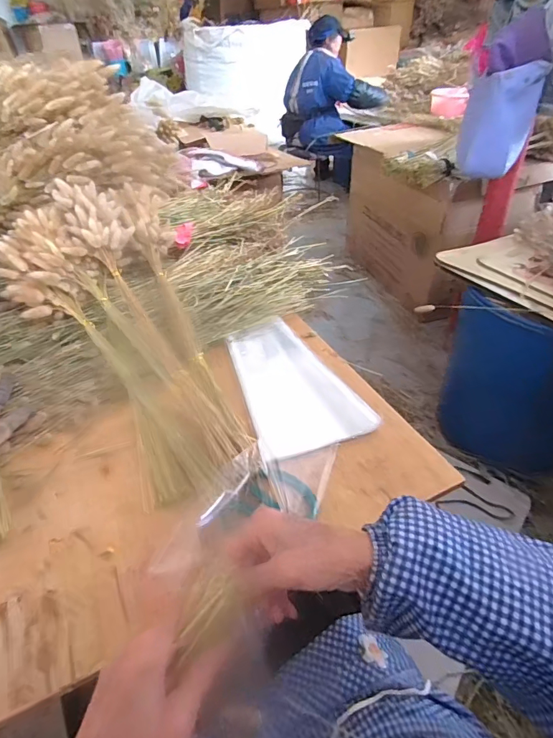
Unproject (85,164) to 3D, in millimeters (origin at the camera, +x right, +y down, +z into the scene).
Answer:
(-392, -419, 814)

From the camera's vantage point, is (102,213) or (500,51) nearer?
(102,213)

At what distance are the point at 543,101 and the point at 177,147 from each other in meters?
1.180

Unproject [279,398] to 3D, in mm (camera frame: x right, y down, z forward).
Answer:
(3, 40, 629)

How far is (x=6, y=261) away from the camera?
693 millimetres

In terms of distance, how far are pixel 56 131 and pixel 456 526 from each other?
0.925 m

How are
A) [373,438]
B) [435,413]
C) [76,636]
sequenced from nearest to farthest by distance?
[76,636]
[373,438]
[435,413]

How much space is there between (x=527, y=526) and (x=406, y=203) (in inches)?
46.38

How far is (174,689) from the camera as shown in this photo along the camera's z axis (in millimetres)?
279

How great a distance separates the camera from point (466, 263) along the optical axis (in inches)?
44.35

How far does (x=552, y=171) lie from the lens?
155.3cm

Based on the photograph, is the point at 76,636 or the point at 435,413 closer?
the point at 76,636

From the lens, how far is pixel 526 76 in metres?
1.007

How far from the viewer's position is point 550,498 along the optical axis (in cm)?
118.0

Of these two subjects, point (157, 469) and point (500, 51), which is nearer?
point (157, 469)

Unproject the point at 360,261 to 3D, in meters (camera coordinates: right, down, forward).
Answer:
(0.424, -0.554, 2.177)

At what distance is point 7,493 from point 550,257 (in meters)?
1.208

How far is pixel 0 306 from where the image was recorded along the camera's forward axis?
0.744 meters

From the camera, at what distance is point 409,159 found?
1.475m

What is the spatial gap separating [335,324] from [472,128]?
2.886 feet

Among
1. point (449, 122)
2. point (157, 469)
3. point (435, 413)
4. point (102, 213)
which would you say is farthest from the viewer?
point (449, 122)

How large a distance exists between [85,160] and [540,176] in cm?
158.1

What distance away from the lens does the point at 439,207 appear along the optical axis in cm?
151.7
